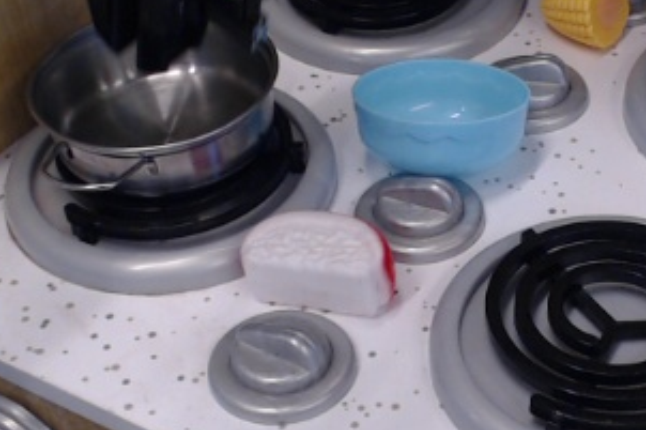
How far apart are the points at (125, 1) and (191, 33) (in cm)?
2.8
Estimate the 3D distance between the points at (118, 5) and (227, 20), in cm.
5.4
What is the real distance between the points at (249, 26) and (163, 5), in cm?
3.2
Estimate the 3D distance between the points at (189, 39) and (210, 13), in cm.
4.3
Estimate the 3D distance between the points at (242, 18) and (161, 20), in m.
0.032
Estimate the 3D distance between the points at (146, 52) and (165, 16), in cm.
2.9
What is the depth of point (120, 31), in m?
0.514
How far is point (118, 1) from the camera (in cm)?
49.9
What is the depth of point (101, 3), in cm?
49.3
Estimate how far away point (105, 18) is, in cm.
49.9
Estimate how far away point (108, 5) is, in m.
0.493
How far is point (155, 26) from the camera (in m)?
0.485
